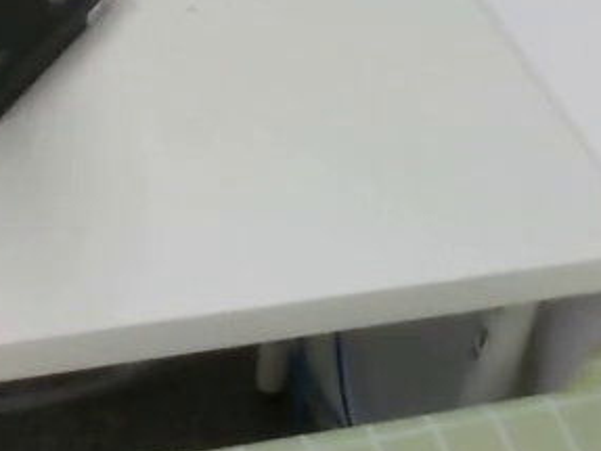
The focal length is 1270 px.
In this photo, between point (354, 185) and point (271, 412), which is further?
point (271, 412)

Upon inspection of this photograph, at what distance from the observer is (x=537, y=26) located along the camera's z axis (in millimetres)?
996

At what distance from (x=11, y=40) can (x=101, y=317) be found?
260 mm

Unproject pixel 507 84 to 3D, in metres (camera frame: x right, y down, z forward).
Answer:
(0.163, -0.110, 0.999)

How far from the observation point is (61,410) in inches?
70.18

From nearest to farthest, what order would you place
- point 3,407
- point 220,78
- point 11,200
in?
point 11,200 → point 220,78 → point 3,407

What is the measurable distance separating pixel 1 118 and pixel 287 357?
3.069 feet

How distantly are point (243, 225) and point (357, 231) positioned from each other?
0.252 feet

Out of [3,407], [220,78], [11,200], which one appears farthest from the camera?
[3,407]

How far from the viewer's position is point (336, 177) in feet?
2.947

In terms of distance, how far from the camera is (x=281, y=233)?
2.789 feet

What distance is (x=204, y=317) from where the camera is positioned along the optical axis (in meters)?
0.797

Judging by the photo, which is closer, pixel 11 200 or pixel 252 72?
pixel 11 200

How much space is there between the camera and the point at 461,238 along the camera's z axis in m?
0.863

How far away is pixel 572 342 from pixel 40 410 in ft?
3.244

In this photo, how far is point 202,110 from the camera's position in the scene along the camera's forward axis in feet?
3.083

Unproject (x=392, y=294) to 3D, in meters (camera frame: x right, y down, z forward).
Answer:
(0.060, 0.045, 0.831)

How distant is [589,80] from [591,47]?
25 millimetres

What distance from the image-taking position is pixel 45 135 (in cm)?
90.4

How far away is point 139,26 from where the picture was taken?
3.316 ft

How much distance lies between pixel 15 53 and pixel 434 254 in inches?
13.34

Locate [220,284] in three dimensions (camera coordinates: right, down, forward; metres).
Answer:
(-0.051, 0.038, 0.811)
